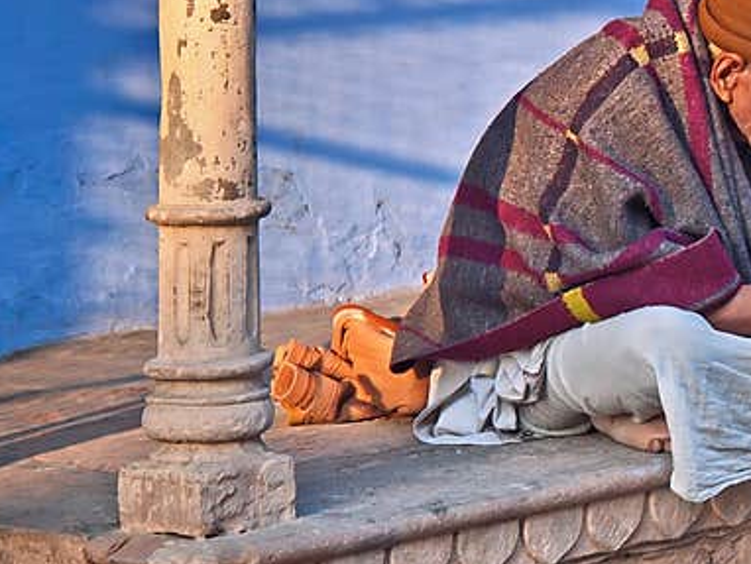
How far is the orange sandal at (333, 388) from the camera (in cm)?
1087.5
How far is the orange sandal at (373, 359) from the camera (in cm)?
1086.7
